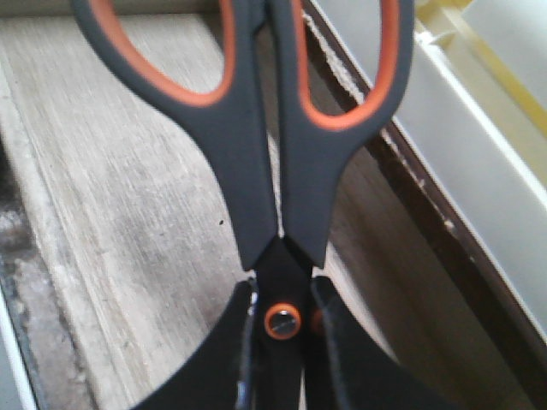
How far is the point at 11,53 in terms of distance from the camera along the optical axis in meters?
0.217

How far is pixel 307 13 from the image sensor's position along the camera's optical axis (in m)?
0.192

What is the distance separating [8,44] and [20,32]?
1.1 cm

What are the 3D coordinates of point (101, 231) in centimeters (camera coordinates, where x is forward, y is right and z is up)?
(18.8, -7.6, -1.2)

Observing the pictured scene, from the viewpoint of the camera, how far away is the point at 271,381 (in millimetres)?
108

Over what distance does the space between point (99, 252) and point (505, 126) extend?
0.545 ft

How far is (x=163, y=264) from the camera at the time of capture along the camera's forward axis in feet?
0.627

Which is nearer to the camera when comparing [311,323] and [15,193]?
[311,323]

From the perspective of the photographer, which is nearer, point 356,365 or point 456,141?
point 356,365

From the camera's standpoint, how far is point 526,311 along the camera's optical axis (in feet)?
0.479

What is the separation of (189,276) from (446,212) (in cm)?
11.3

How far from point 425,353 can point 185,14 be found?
260mm

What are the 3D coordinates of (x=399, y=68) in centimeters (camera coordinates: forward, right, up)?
(10.0, 3.0, 3.3)

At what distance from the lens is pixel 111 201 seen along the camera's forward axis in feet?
0.646

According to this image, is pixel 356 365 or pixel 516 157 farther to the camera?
pixel 516 157

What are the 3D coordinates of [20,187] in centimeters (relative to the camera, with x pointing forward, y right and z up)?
(13.8, -8.2, 0.6)

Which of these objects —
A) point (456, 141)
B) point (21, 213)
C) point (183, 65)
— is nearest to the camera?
point (21, 213)

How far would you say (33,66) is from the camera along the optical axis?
0.218 metres

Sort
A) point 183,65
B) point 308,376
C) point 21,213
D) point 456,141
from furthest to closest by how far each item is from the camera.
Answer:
point 183,65, point 456,141, point 21,213, point 308,376

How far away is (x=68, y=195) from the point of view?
0.190 metres

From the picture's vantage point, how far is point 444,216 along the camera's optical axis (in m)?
0.158

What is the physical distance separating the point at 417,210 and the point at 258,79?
9.5cm

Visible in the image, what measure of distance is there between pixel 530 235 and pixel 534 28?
0.066m
